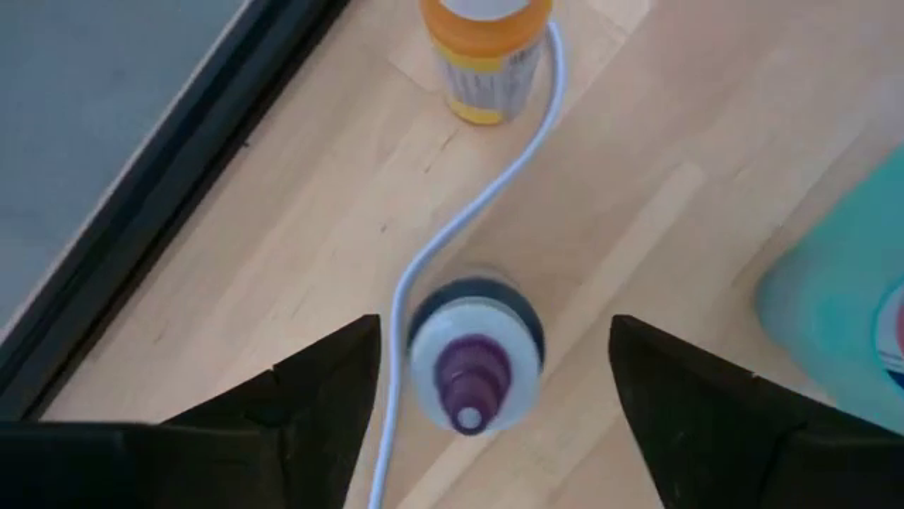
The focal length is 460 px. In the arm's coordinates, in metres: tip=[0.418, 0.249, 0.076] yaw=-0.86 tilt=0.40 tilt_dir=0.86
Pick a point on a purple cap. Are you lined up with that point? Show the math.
Purple cap: pixel (472, 365)
Going straight down, the gripper lands at: (498, 339)
Offset right in the image ≈ -0.005 m
Offset up in the image ≈ -0.001 m
Image right, in the arm's axes = (cos(yaw), sin(yaw)) = (cos(-0.86), sin(-0.86)) = (0.652, -0.758)
Image up, in the arm's axes = (-sin(yaw), cos(yaw)) = (0.758, 0.652)
Move = offset right · image right + offset up · image up = -0.005 · (0.652, -0.758) + (-0.001) · (0.758, 0.652) = (-0.004, 0.003) m
New position = tip + move = (0.418, 0.249) + (-0.004, 0.003) = (0.414, 0.252) m
Distance to move = √((-0.004)² + 0.003²) = 0.005 m
Lined up (within 0.02 m)? 0.005 < 0.02, so yes
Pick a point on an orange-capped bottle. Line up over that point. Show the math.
Orange-capped bottle: pixel (485, 30)
Going straight down, the gripper lands at: (498, 339)
Offset right in the image ≈ -0.002 m
Offset up in the image ≈ 0.071 m
Image right, in the arm's axes = (cos(yaw), sin(yaw)) = (cos(-0.86), sin(-0.86)) = (0.652, -0.758)
Image up, in the arm's axes = (-sin(yaw), cos(yaw)) = (0.758, 0.652)
Move = offset right · image right + offset up · image up = -0.002 · (0.652, -0.758) + 0.071 · (0.758, 0.652) = (0.053, 0.048) m
New position = tip + move = (0.418, 0.249) + (0.053, 0.048) = (0.471, 0.297) m
Distance to move = √(0.053² + 0.048²) = 0.072 m
Lined up to begin with (within 0.02 m)? 0.072 ≥ 0.02, so no
